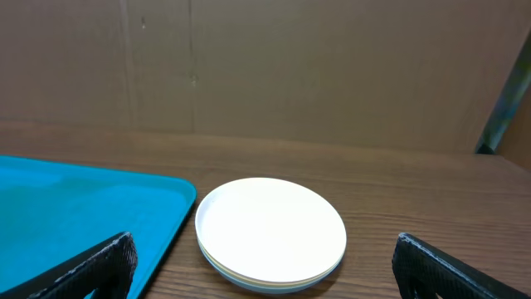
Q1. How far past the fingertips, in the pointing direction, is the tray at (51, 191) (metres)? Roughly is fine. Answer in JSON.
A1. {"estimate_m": 0.26}

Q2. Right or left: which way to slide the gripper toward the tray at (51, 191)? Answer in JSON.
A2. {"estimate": "left"}

